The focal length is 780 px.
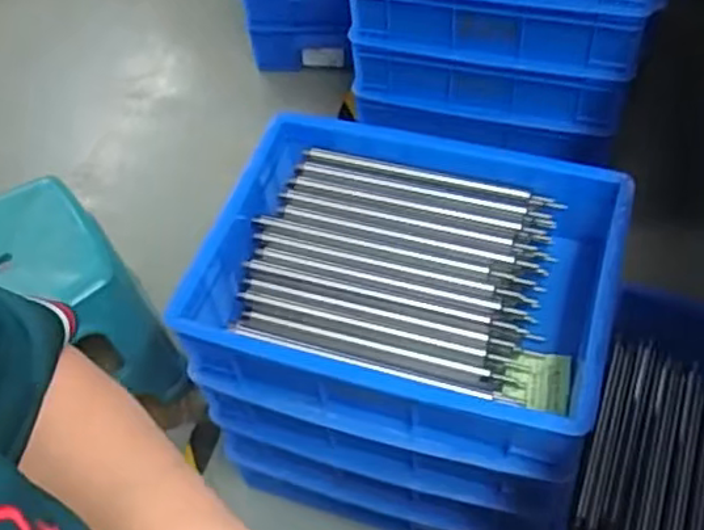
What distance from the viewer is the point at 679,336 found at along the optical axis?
1049 mm

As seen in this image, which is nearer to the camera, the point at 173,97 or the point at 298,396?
the point at 298,396

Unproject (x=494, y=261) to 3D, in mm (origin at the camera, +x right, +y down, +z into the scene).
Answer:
(143, -3, 783)

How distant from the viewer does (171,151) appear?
147.3 centimetres

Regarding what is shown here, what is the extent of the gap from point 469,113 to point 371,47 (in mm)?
176

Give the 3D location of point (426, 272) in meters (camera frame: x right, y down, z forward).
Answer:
(0.076, 0.007, 0.792)

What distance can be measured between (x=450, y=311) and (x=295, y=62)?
2.946 ft

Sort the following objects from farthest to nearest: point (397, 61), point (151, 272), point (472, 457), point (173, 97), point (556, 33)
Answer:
1. point (173, 97)
2. point (151, 272)
3. point (397, 61)
4. point (556, 33)
5. point (472, 457)

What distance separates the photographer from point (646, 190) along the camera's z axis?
1362mm

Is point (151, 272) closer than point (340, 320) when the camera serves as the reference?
No

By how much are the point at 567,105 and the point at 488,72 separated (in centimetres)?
12.0

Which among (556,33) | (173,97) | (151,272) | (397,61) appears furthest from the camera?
(173,97)

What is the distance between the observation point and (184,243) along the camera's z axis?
136.3cm

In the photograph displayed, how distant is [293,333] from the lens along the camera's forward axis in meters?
0.783

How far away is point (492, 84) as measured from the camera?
110.8 centimetres

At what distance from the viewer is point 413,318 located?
2.520ft

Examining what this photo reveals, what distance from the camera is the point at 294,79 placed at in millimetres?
1531

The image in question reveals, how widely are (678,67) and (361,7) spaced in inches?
24.60

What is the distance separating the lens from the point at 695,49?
136.1 cm

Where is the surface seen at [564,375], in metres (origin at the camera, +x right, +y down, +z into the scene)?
(0.215, 0.112, 0.791)

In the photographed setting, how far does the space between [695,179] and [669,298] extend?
0.361 metres

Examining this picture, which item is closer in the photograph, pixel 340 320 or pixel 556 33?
pixel 340 320

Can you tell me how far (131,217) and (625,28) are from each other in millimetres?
857
